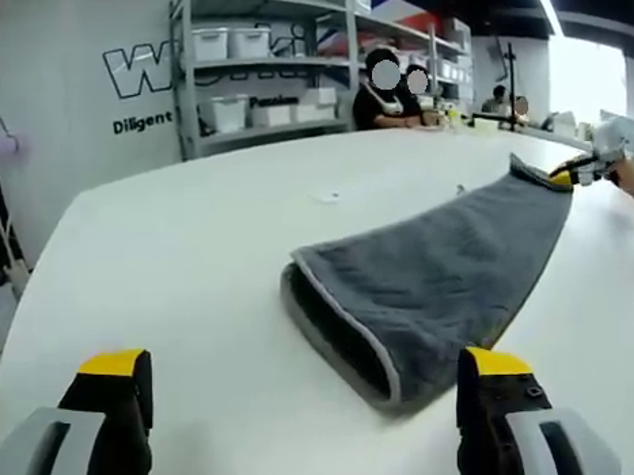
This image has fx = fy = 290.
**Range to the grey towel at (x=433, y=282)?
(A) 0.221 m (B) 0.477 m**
(A)

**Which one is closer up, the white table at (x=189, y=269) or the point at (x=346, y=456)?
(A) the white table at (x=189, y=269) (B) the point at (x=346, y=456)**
(B)

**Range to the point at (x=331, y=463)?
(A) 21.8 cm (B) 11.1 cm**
(B)

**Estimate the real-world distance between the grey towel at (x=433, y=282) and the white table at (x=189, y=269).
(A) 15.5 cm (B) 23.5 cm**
(B)

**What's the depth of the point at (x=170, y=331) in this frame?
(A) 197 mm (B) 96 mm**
(A)

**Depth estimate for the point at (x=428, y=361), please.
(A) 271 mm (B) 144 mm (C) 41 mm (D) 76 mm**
(B)

